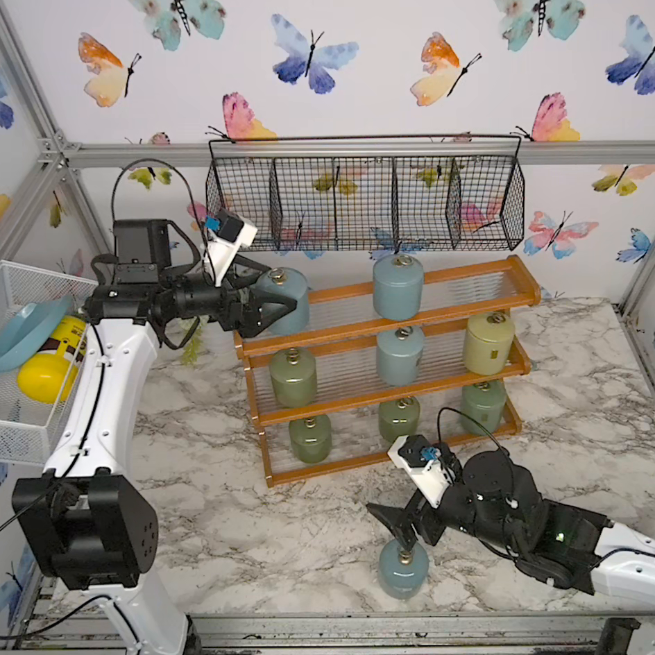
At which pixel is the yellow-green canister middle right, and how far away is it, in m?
(488, 343), 0.871 m
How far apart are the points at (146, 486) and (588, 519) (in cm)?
74.3
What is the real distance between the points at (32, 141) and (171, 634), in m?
0.832
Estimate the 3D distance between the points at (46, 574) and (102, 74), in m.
0.781
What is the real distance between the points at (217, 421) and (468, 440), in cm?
49.3
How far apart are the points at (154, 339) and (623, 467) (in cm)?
86.0
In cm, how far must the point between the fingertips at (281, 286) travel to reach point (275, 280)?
1.1
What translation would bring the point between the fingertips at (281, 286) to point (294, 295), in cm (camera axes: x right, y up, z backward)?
2.0, -1.4, 0.8
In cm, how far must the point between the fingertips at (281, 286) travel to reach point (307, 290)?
3.8
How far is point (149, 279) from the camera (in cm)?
62.3
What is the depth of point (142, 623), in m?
0.570
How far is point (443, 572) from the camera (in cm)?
85.8
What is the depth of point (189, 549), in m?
0.883
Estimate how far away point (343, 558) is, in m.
0.871
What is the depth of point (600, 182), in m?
1.024
